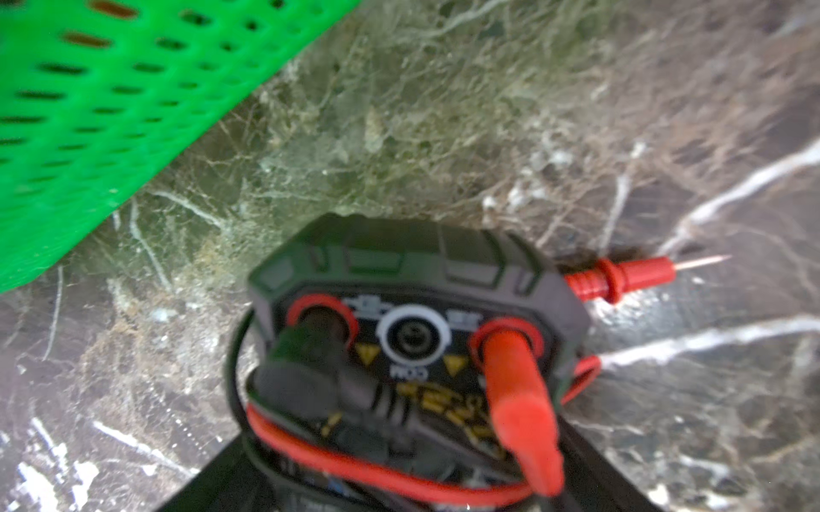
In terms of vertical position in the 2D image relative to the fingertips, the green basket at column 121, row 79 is further up.
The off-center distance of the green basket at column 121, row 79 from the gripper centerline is 6 centimetres to the left.
